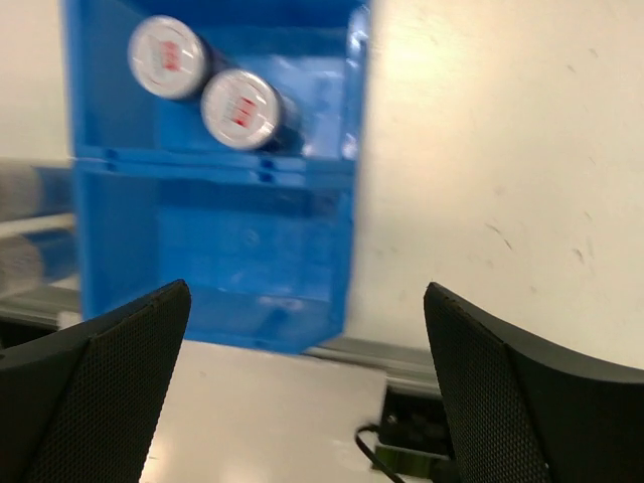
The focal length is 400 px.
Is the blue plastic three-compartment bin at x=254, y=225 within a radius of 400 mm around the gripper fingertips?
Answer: yes
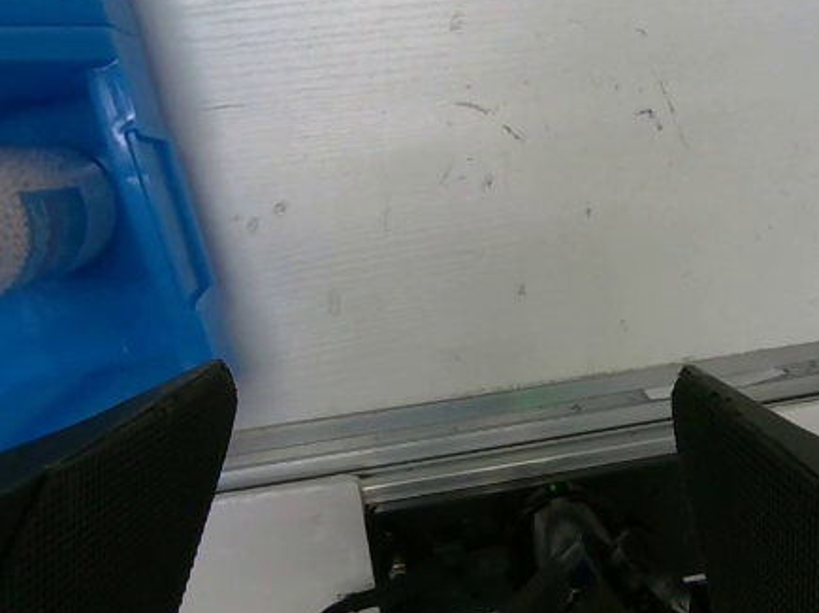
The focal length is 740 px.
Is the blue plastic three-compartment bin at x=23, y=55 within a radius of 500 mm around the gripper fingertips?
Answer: yes
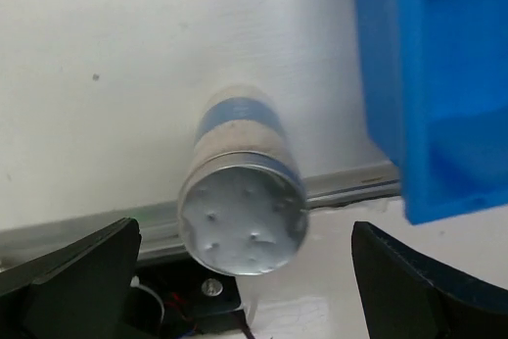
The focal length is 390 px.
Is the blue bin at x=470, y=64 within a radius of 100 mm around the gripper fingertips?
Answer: no
